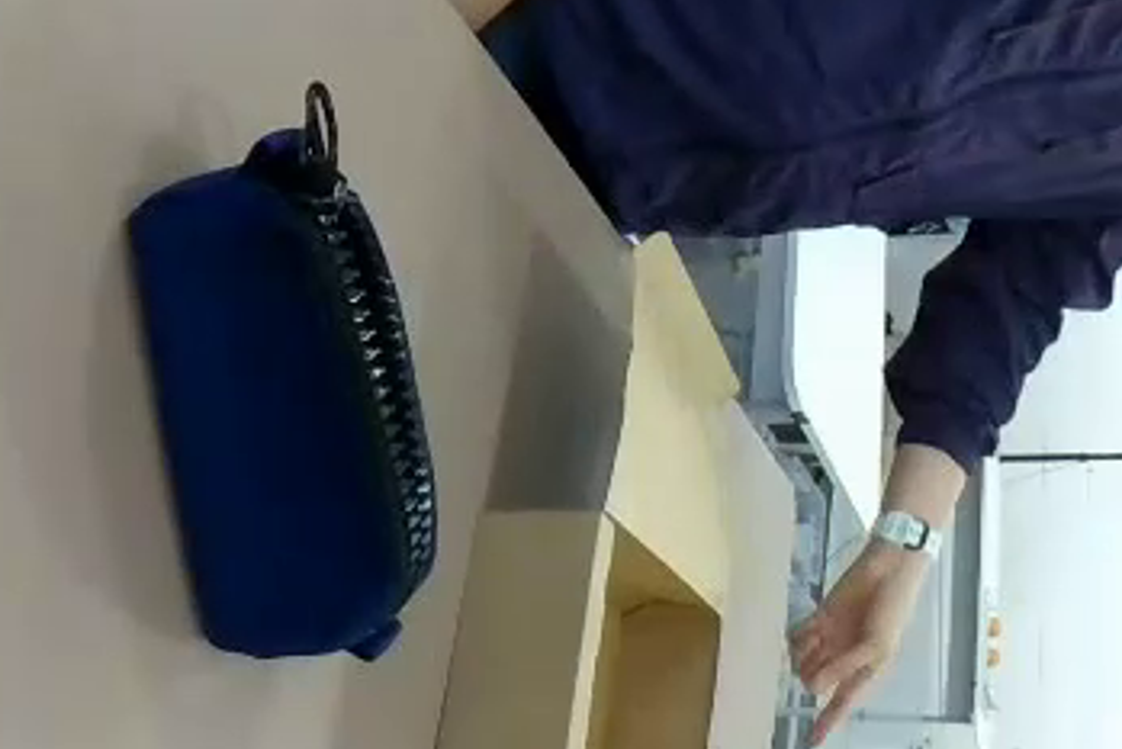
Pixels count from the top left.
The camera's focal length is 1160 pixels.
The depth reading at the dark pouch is 45.4 cm.
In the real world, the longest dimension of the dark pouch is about 20.2 cm.
